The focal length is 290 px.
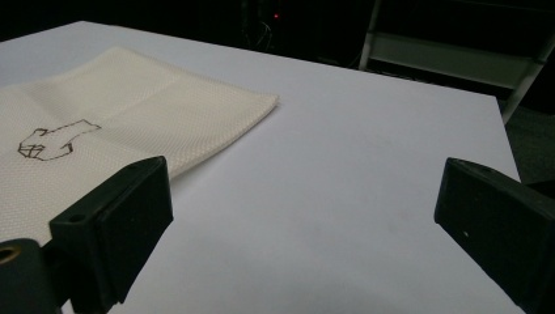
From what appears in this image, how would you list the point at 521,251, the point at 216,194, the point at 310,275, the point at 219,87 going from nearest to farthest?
the point at 521,251 < the point at 310,275 < the point at 216,194 < the point at 219,87

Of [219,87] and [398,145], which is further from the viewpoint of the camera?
[219,87]

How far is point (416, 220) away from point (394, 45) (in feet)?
4.772

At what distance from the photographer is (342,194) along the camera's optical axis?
0.776 feet

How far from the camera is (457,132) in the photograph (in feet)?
1.011

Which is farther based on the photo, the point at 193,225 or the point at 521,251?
the point at 193,225

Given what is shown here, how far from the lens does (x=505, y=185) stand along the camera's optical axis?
73 mm

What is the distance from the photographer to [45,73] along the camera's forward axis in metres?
0.406

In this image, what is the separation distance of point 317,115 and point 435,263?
0.192m

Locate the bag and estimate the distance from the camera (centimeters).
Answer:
(123, 118), 31.2 centimeters

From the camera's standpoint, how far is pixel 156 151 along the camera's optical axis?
0.859 feet

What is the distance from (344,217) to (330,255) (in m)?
0.036

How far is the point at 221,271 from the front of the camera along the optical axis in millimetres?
183

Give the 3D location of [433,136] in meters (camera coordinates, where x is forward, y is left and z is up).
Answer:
(0.302, -0.167, 0.021)

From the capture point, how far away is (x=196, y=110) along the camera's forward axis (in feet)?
1.081

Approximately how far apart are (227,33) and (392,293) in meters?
1.634

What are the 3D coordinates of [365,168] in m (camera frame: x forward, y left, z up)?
(0.261, -0.082, -0.010)

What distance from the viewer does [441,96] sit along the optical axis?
0.372 meters
